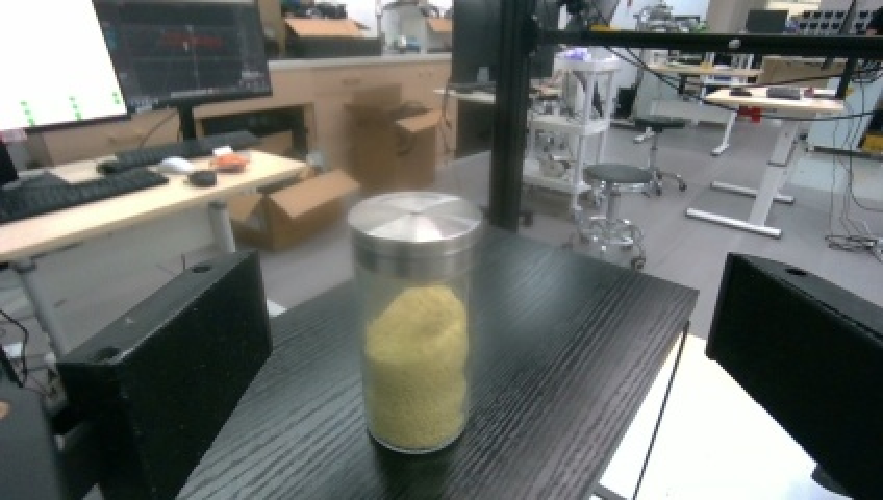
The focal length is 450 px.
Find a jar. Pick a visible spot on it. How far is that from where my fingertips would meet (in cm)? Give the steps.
Where the fingertips would meet: pixel (481, 281), depth: about 11.4 cm
Jar: pixel (415, 230), depth: about 15.2 cm
Ahead = object depth - fingertip depth = 15.2 - 11.4 = 3.8 cm
Right of the fingertips: about -1.9 cm
Down from the fingertips: about -1.5 cm
Total distance = sqrt(ahead^2 + right^2 + down^2) = sqrt(3.8^2 + (-1.9)^2 + (-1.5)^2) = 4.5 cm
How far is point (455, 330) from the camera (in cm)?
17.0
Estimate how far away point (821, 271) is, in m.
2.163
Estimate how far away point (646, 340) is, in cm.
26.5
